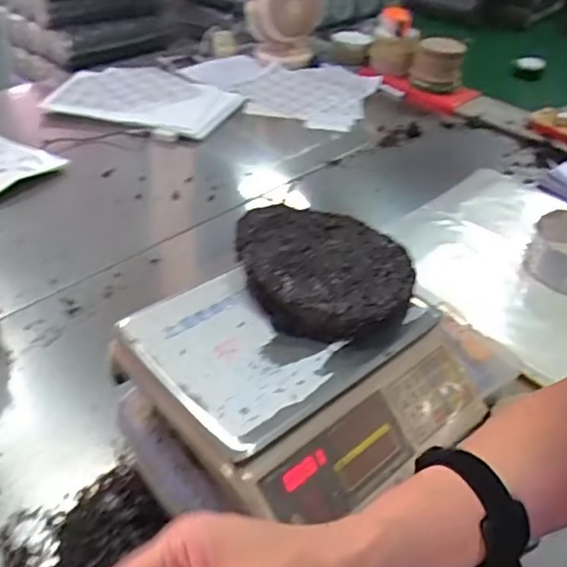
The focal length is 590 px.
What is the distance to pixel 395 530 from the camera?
28.6cm

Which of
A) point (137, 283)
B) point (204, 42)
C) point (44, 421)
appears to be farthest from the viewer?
point (204, 42)

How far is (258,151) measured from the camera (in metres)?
2.661

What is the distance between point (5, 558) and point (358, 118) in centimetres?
169.5

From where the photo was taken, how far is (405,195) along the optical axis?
1591mm

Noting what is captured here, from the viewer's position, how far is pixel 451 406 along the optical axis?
0.704m

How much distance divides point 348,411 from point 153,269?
71.3cm

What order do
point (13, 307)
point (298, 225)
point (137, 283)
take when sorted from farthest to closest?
point (137, 283), point (13, 307), point (298, 225)

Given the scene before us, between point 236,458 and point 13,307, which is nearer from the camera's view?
point 236,458

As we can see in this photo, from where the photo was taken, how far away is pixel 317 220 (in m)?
0.773

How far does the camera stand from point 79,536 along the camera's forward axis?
73.0 cm

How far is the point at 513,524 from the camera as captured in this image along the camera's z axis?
0.327 metres

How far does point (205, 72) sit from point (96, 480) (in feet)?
5.356

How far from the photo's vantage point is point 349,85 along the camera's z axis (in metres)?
2.162

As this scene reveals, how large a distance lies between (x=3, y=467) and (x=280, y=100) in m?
1.513

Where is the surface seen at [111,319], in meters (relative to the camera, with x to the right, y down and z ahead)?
(-0.327, 0.069, 1.121)

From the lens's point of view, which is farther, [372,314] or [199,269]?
[199,269]

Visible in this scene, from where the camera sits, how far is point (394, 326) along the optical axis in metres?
0.669

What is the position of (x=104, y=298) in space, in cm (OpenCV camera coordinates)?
(-34.9, 2.9, 114.7)

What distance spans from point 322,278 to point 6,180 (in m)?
1.004

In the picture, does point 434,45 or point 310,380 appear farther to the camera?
point 434,45

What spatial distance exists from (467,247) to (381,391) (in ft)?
3.036

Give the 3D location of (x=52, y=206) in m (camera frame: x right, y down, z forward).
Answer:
(-0.540, -0.179, 1.374)
